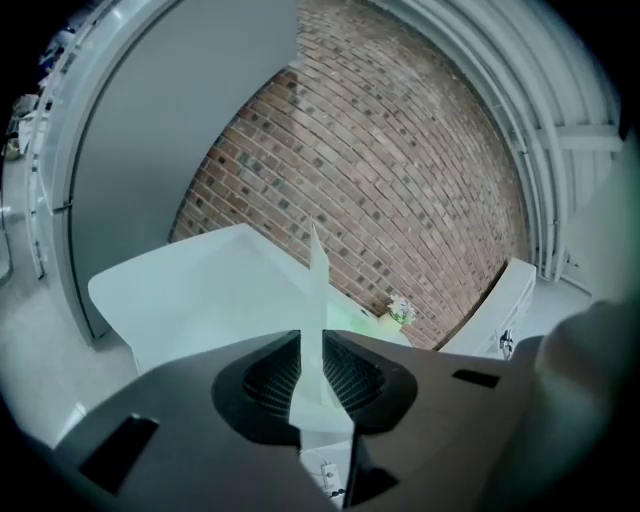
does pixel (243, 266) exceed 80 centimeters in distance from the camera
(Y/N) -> N
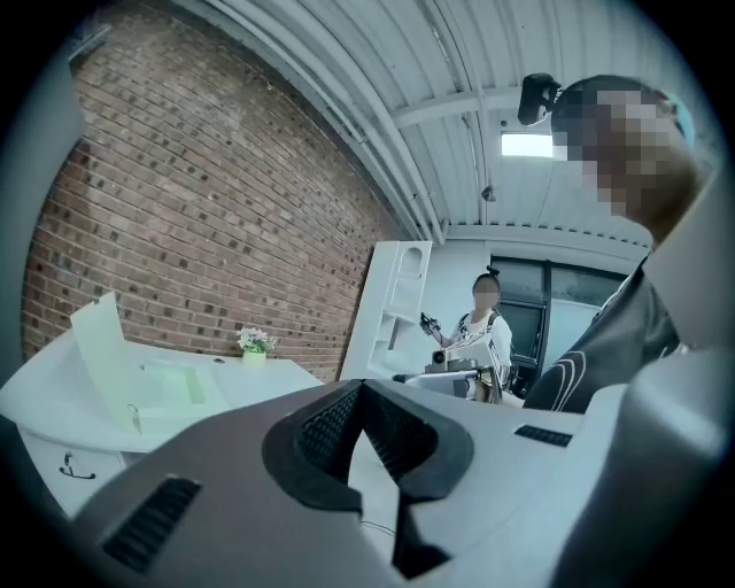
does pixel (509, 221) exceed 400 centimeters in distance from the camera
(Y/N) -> N
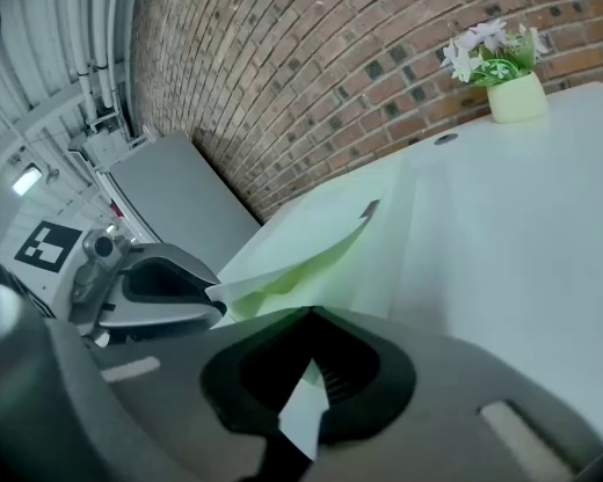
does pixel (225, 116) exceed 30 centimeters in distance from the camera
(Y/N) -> Y
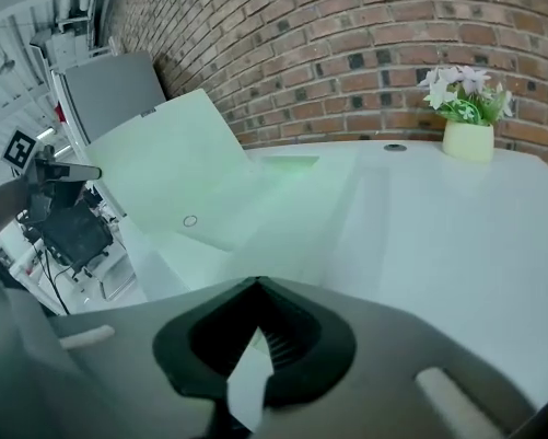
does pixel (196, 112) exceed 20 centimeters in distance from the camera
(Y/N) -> Y
